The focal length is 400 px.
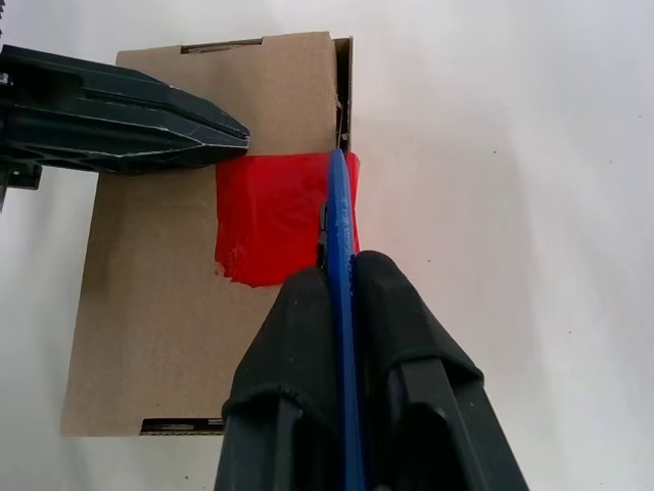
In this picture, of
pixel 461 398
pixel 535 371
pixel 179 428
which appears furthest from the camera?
pixel 535 371

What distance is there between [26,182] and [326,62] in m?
0.11

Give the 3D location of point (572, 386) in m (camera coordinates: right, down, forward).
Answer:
(0.111, 0.062, 0.172)

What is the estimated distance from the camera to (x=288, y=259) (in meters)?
0.13

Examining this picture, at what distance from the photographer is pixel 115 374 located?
12.3 centimetres

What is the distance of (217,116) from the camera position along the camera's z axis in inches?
5.31

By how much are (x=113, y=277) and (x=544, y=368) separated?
17.8 cm

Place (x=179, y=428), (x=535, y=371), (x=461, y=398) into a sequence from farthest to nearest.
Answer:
1. (x=535, y=371)
2. (x=179, y=428)
3. (x=461, y=398)

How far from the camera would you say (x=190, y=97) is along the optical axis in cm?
13.2

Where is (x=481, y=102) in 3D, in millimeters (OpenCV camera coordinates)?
(87, -75, 214)

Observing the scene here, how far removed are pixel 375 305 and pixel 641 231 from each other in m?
0.18

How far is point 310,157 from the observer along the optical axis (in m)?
0.14

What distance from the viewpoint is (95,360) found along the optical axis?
0.12 meters

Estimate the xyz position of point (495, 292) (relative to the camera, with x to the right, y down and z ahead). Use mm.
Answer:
(82, 23, 186)

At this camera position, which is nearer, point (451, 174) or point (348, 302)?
point (348, 302)

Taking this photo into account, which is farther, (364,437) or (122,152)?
(122,152)

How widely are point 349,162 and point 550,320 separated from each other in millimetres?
122

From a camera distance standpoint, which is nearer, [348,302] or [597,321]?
[348,302]

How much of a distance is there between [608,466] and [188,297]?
0.594 feet

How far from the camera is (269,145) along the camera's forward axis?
5.61 inches

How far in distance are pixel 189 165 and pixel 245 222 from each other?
3.0 centimetres

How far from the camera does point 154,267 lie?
0.13 metres

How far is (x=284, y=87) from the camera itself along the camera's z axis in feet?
0.49
